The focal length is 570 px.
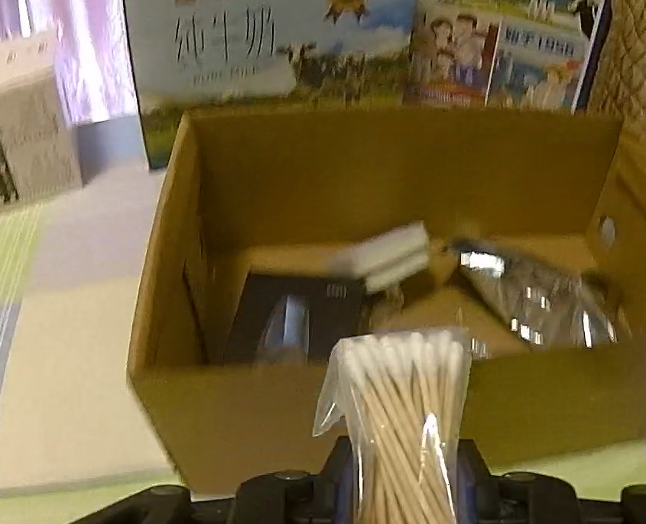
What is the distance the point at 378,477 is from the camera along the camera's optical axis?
0.439 ft

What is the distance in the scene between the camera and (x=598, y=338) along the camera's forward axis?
32.5cm

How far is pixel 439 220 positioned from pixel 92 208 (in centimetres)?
31.9

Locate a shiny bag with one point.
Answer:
(531, 293)

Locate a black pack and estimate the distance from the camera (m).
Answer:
(294, 316), 0.353 m

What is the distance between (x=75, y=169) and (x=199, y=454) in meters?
0.360

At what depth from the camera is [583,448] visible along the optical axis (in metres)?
0.313

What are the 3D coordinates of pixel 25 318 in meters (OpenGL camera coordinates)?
(-0.243, -0.039, -0.416)

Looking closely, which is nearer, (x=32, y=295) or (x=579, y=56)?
(x=32, y=295)

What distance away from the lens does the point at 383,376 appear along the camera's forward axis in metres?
0.147

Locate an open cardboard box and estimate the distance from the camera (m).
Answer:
(271, 393), 0.235 m

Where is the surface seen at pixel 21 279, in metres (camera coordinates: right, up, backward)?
(-0.263, -0.009, -0.447)

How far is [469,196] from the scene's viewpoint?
440 mm

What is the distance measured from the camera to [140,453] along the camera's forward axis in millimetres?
335

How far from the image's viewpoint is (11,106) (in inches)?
17.52

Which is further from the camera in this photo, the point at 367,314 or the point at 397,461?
the point at 367,314

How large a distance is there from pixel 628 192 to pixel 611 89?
35.9 centimetres

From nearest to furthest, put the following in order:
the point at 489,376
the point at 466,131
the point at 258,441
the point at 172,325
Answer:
the point at 489,376
the point at 258,441
the point at 172,325
the point at 466,131

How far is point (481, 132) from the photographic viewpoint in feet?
1.304

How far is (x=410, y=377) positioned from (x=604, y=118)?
0.338 m
